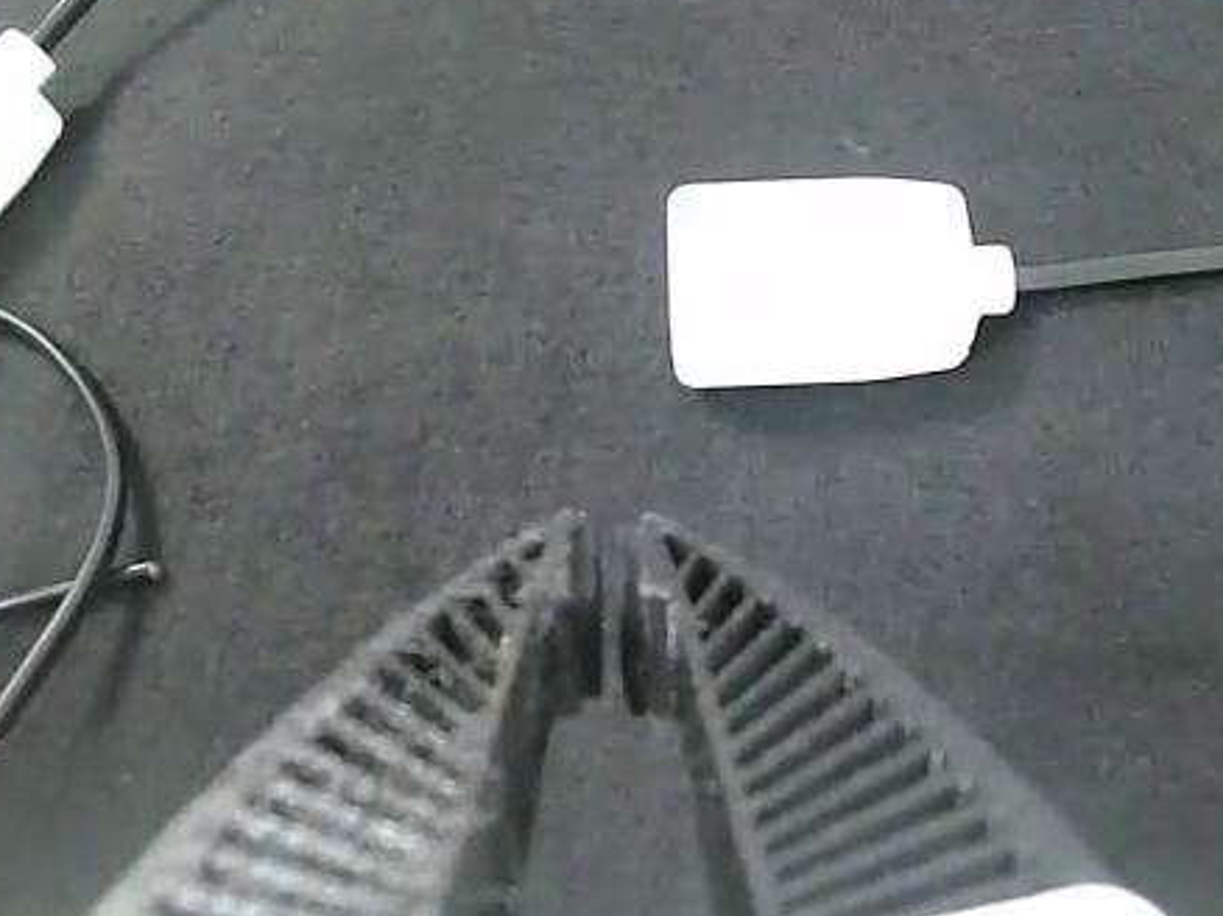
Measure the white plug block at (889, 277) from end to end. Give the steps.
Actual size ≈ 5.4 cm
Endpoints: (671, 286), (1015, 273)
Apparent size = √((1015 - 671)² + (286 - 273)²) = 344 px
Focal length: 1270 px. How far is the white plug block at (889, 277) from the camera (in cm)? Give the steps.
Distance = focal length · actual size / apparent size = 1270 · 5.4 / 344 = 19.9 cm
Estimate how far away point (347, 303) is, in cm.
23.8
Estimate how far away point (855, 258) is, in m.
0.197
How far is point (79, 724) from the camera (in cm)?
20.8
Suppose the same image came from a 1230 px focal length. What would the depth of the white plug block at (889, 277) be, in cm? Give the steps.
Distance = focal length · actual size / apparent size = 1230 · 5.4 / 344 = 19.3 cm
